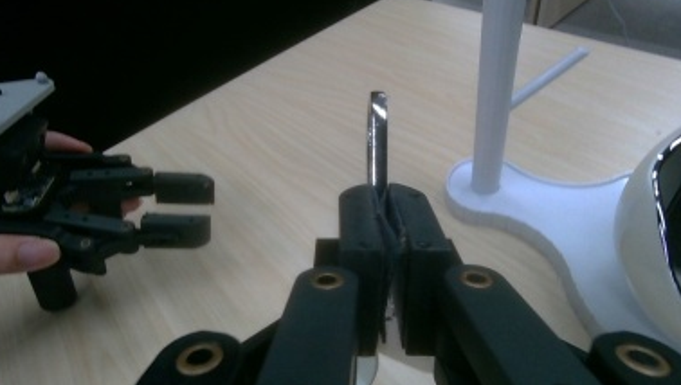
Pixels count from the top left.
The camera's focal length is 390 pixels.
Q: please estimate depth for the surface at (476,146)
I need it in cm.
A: 25.7 cm
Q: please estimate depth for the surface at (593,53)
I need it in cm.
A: 39.2 cm
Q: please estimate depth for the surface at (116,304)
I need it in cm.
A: 29.0 cm
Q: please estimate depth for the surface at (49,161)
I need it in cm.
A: 25.3 cm
